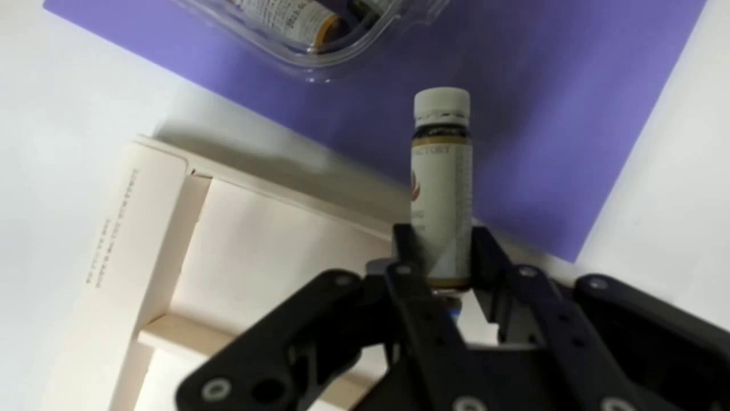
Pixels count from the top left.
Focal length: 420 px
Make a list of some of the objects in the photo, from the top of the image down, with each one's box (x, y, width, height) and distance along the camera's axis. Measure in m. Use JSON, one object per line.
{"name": "purple paper sheet", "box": [45, 0, 660, 261], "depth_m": 0.217}
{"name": "clear plastic container", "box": [176, 0, 273, 82], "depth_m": 0.212}
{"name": "white cardboard box", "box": [42, 139, 352, 272], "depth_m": 0.229}

